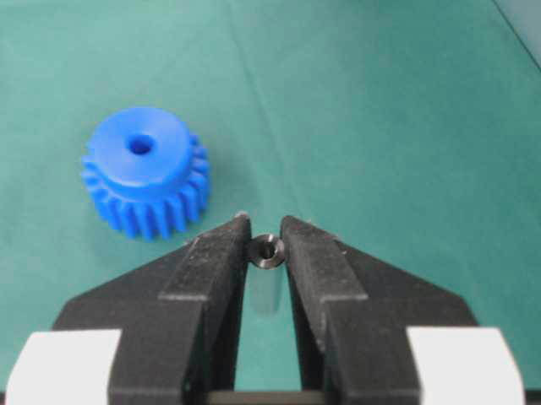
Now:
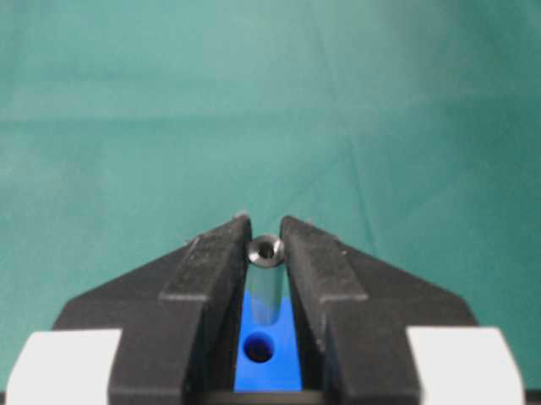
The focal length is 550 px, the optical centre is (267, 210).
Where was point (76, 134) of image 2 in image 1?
out of view
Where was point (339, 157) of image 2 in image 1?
[223, 20]
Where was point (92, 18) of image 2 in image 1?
out of view
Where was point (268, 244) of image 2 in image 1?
moved
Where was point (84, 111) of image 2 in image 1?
out of view
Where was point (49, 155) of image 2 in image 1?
out of view
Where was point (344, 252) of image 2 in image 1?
on the gripper
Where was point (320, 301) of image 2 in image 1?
on the gripper
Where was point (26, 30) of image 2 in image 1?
out of view
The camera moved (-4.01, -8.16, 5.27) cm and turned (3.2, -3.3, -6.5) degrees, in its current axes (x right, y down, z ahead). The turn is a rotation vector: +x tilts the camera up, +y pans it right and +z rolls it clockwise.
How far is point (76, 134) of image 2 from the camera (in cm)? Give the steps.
Same point in image 1: out of view, so can't triangulate
Estimated depth ~ 34.2 cm
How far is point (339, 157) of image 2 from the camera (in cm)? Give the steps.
Same point in image 1: (223, 20)
Lens distortion: small
With the camera's turn undone = (223, 20) rotated by (-3.2, 3.3, 6.5) degrees = (275, 52)
Shift in y = 52 - 157 = -105 px
Pixels from centre = 52 - 210 = -158 px
Depth = (focal length * move down - pixels from centre * move ahead) / shift = (550 * (-8.16) - (-158) * 5.27) / (-105) = (-4488 - (-832.66)) / (-105) = -3655.34 / (-105) = 34.8 cm
